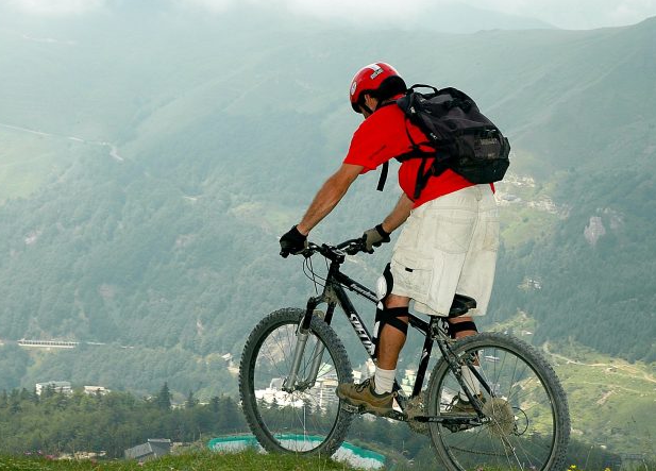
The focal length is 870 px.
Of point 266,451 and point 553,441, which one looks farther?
point 266,451

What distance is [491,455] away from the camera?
25.7ft

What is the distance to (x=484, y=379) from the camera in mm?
7848

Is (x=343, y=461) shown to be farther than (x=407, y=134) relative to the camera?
Yes

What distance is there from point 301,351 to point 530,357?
3232 mm

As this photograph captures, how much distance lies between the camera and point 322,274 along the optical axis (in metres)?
9.79

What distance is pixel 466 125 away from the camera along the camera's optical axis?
768 centimetres

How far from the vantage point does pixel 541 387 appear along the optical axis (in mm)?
7461

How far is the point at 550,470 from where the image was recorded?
7.47 metres

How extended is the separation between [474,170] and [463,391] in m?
2.07

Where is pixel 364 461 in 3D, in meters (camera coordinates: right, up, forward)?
(0.57, -3.58, 13.63)

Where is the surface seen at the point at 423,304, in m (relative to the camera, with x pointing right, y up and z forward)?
(0.89, -0.64, 8.02)

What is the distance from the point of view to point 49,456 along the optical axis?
12.9 meters

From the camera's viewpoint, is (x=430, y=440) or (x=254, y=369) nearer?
(x=430, y=440)

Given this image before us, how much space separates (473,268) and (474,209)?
1.90 feet

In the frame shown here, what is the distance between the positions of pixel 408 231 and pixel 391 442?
63.6m

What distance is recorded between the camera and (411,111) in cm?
771

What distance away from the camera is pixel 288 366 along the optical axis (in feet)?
33.5

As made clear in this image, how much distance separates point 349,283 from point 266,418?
2295 millimetres

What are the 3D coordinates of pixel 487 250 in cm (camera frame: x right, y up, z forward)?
(150, -14, 815)

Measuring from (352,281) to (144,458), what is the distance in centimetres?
494
